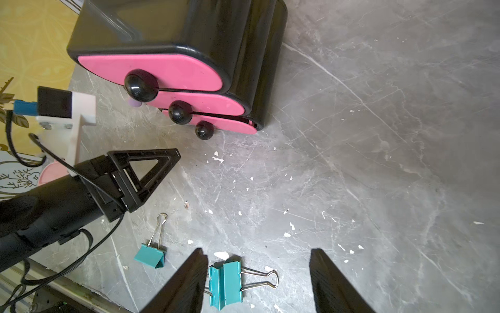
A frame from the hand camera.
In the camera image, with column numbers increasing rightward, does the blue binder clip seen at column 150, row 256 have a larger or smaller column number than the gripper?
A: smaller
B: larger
A
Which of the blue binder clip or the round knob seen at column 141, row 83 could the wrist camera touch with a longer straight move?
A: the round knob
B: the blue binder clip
B
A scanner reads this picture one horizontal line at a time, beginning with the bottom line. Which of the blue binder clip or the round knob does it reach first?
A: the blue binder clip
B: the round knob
A
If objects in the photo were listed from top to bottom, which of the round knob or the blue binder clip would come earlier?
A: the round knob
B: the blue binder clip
A
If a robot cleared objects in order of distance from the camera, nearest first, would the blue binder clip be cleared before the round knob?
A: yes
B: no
B
